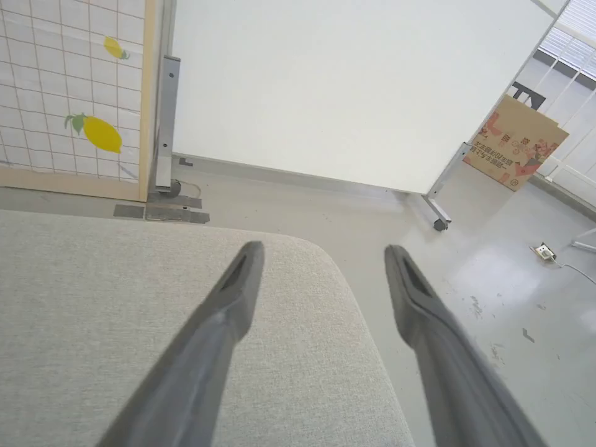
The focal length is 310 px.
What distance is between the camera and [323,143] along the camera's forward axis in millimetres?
1120

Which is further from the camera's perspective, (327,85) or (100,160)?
(327,85)

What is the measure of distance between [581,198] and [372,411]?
280.7cm

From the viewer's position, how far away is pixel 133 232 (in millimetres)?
380

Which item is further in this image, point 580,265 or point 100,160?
point 580,265

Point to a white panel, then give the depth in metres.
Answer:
(317, 87), 0.970 metres

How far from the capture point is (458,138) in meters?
1.230

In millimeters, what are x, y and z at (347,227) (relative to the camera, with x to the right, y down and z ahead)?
(190, 15, 1165)

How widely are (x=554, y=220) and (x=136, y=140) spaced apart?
2.299 m

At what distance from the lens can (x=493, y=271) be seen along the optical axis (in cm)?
120.6

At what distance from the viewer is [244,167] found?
1.167m

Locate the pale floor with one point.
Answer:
[504, 298]

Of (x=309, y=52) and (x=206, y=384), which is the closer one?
(x=206, y=384)

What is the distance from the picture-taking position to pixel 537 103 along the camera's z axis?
2.142 metres

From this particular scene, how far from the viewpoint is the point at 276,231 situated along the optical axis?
3.361 ft

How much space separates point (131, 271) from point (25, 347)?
0.108 metres

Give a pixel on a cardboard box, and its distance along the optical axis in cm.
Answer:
(513, 153), 189.3 cm

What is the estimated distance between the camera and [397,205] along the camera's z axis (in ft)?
4.611

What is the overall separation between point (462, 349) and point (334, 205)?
1196 mm

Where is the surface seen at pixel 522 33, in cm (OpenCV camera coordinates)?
(75.7, -64.1, 97.2)
